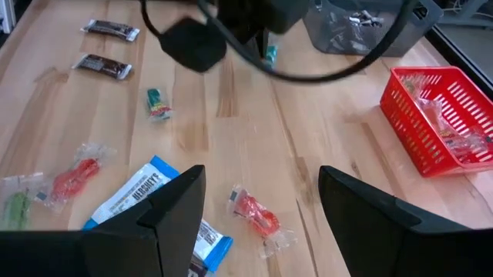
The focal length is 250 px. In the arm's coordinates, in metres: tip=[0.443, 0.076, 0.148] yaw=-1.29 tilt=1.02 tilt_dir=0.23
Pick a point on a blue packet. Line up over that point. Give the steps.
Blue packet: at (132, 191)
Going straight down, the gripper lands at: (244, 257)
Gap right in the image ≈ -0.110 m
Gap up in the image ≈ 0.052 m
Image right, in the arm's axes = (cos(yaw), sin(yaw)) = (cos(-1.29), sin(-1.29)) = (0.277, -0.961)
Image up, in the arm's axes = (-sin(yaw), cos(yaw)) = (0.961, 0.277)
Move = gap right × image right + gap up × image up = -0.110 × (0.277, -0.961) + 0.052 × (0.961, 0.277) = (0.020, 0.120) m
New position = tip + move = (0.443, 0.076) + (0.020, 0.120) = (0.463, 0.196) m
Length of the move = √(0.020² + 0.120²) = 0.122 m
Lined up before the move (within 0.02 m)? 0.122 ≥ 0.02, so no
